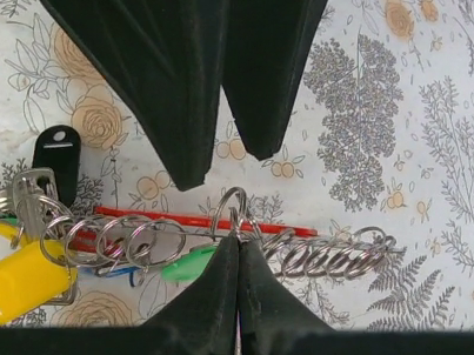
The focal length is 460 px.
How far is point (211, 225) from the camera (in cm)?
25.2
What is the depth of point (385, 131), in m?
0.333
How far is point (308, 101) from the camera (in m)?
0.303
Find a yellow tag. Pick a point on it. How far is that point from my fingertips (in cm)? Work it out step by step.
Where the fingertips would meet: pixel (239, 251), depth ≈ 14.9 cm
Yellow tag: pixel (17, 285), depth ≈ 17.2 cm
Ahead = object depth − fingertip depth = 17.2 − 14.9 = 2.3 cm
Right of the fingertips ≈ -8.4 cm
Down from the fingertips ≈ 1.6 cm
Total distance = √(ahead² + right² + down²) = √(2.3² + (-8.4)² + 1.6²) = 8.9 cm
